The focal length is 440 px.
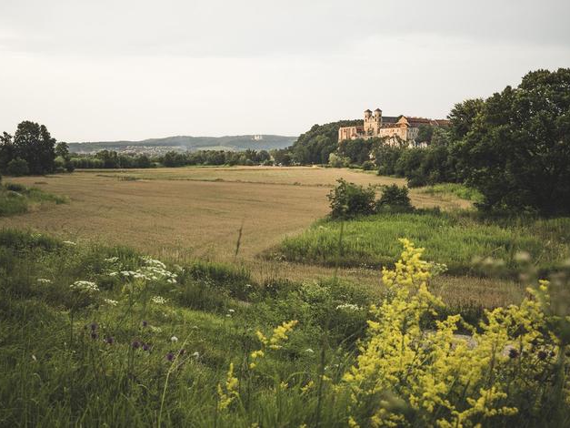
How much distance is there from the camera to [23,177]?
73.3 meters

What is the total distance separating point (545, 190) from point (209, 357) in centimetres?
2731

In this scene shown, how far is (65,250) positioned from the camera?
15617 mm

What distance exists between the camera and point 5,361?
434 centimetres

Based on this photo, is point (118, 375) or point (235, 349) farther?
point (235, 349)

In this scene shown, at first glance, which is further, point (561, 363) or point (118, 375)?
point (118, 375)

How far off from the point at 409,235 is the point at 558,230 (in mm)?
7851

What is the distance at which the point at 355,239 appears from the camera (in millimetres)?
24176

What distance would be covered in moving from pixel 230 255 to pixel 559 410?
63.7 feet

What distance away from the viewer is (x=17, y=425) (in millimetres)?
3330

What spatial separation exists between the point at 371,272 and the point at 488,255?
663 inches

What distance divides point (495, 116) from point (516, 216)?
6752 millimetres

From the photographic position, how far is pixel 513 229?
87.6 ft

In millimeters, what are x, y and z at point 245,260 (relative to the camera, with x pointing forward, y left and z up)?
(21373, 1879, -2252)

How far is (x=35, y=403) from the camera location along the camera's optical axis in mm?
3504

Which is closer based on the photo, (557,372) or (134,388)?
(557,372)

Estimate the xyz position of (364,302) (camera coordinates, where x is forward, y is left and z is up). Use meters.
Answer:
(13.35, -2.37, -2.66)

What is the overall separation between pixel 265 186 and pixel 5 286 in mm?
69243

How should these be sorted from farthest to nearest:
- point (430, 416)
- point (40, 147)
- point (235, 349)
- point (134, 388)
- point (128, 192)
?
point (40, 147)
point (128, 192)
point (235, 349)
point (134, 388)
point (430, 416)

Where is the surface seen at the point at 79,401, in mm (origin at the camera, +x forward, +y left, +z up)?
(3680, 1700, -1547)

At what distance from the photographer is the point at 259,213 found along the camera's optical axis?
44.8m

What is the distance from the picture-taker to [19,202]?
121ft

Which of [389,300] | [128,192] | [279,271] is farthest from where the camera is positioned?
[128,192]
